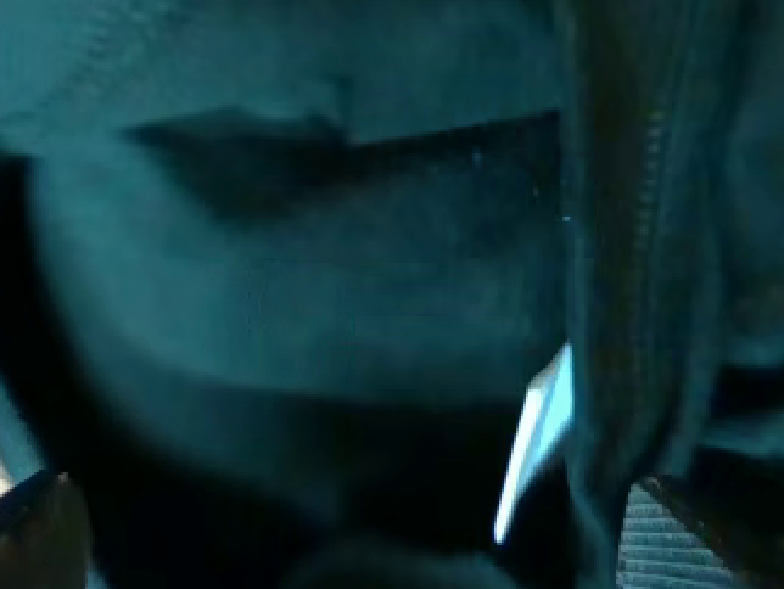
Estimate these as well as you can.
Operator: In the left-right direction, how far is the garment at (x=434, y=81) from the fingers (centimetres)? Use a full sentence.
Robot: In the left-right direction, the garment at (x=434, y=81) is displaced from the claw by 1.1 cm right.
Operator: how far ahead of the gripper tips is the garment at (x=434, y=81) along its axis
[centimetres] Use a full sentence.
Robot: The garment at (x=434, y=81) lies ahead of the gripper tips, along the gripper axis, by 3.6 cm.
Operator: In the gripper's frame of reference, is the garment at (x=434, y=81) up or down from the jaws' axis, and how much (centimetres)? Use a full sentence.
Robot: To line the gripper up with the garment at (x=434, y=81) in its own frame, it must move 4.4 cm up.
